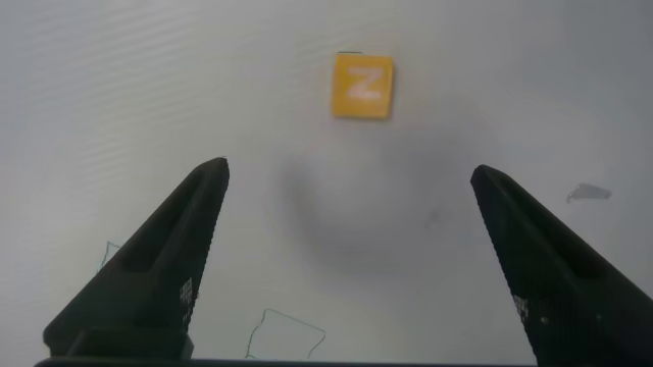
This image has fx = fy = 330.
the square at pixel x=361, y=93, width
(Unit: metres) Roughly 0.029 meters
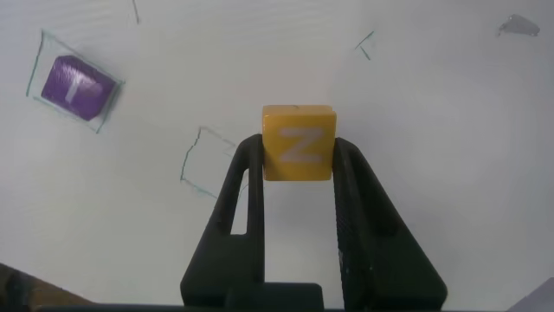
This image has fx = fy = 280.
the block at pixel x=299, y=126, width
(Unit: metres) Roughly 0.029 meters
